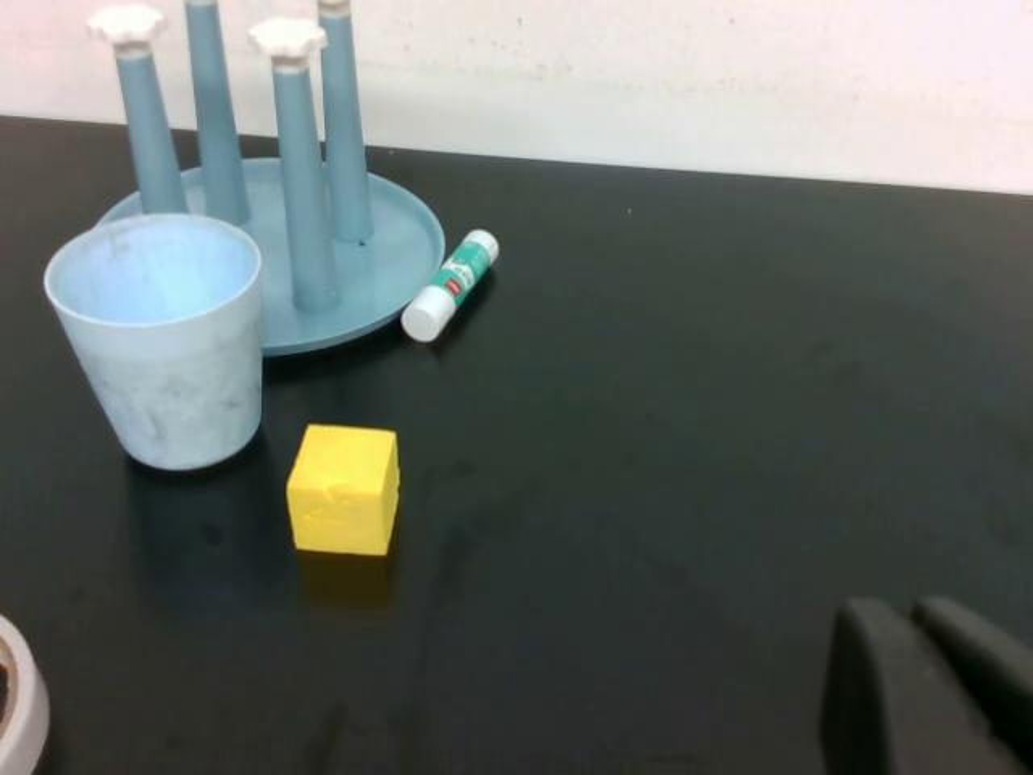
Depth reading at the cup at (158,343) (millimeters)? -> 343 millimeters
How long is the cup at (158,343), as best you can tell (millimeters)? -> 100 millimeters
